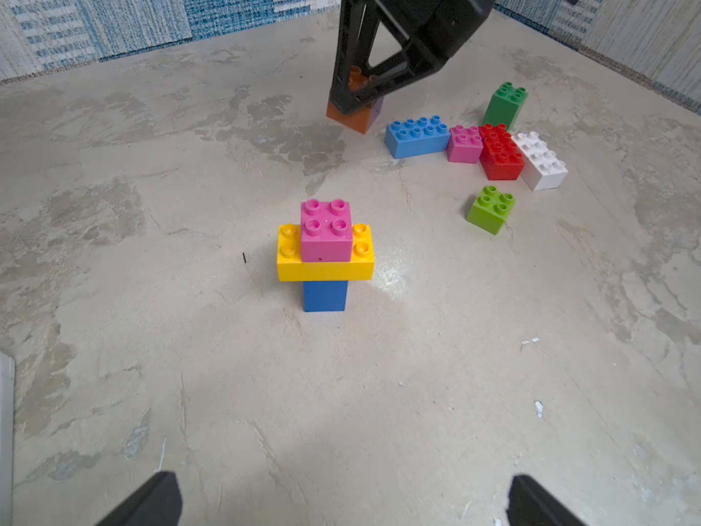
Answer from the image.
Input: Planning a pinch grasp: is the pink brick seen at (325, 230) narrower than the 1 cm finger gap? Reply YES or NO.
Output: NO.
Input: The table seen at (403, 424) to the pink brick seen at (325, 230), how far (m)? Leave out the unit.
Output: 0.125
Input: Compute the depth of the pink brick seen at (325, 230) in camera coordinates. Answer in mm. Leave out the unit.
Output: 205
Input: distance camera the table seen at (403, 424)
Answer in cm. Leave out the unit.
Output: 22.1
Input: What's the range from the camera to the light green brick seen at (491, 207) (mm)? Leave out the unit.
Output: 309
